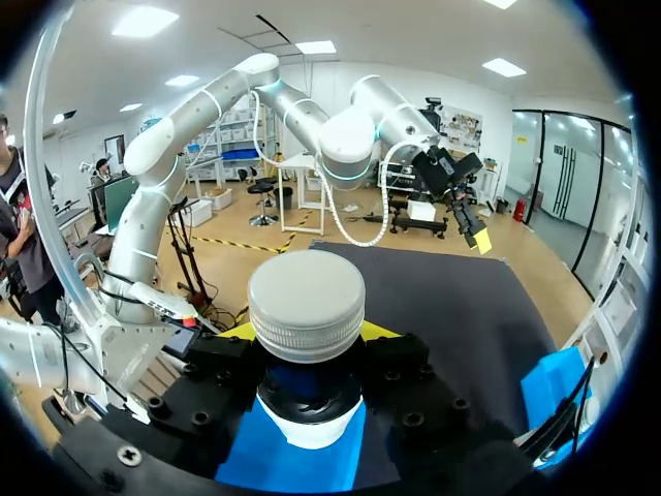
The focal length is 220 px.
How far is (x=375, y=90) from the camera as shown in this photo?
12.85 inches

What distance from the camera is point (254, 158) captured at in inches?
143.07

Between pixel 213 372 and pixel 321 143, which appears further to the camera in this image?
pixel 321 143

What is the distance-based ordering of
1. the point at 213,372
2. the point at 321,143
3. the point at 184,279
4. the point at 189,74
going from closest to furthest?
1. the point at 213,372
2. the point at 321,143
3. the point at 184,279
4. the point at 189,74

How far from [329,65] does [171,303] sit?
448.2cm

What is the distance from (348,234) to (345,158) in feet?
6.591

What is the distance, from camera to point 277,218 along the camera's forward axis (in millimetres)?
2575

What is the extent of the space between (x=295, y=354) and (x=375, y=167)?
4.056 m

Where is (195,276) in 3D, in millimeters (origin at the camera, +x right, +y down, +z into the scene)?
(-786, 220, 1233)

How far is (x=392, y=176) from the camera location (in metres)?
3.257

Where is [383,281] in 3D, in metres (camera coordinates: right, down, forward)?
(0.155, 0.094, 0.499)

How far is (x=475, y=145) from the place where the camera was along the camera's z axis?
3.254 m

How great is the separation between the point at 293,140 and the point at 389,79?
2251mm

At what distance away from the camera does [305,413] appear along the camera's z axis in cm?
7.9

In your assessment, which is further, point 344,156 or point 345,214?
point 345,214

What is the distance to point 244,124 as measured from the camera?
3545 mm

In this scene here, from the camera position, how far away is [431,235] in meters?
2.346

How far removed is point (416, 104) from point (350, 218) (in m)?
2.764

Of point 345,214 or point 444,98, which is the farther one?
point 444,98

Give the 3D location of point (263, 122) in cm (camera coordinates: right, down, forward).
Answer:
(-99.4, -218.1, 347.4)

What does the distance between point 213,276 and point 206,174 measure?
135.04 inches

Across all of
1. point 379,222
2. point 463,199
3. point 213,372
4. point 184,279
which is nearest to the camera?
point 213,372

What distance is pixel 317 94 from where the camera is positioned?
348.0cm
